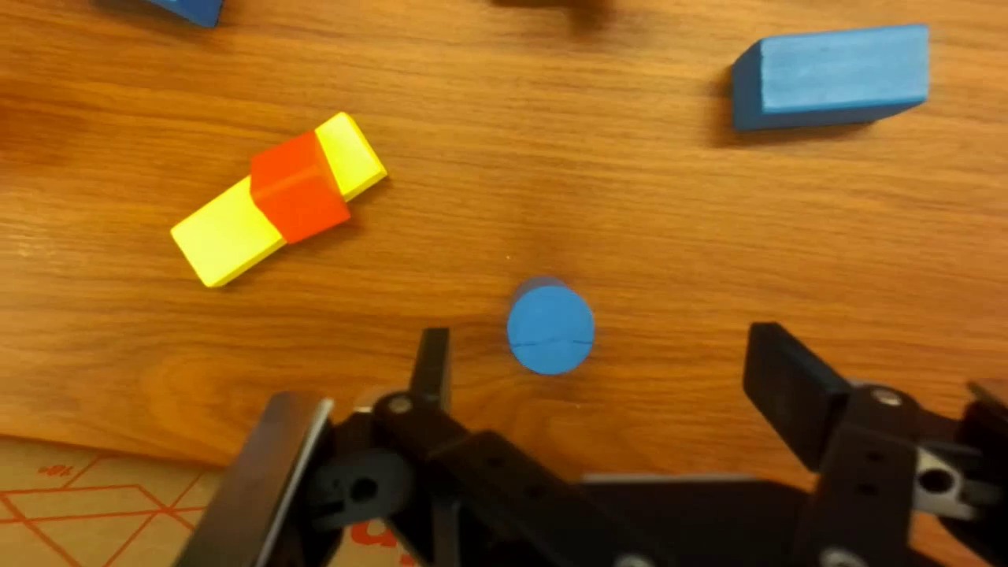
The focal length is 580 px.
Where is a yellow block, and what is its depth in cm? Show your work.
Pixel: (225, 237)
Edges: (208, 203), (250, 267)
Apparent size = √((250 - 208)² + (267 - 203)²) = 77 px
True size ≈ 3.1 cm
Depth = focal length · true size / apparent size = 580 · 3.1 / 77 = 23.4 cm
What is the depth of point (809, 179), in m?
0.246
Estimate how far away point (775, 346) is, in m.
0.147
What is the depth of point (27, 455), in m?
0.278
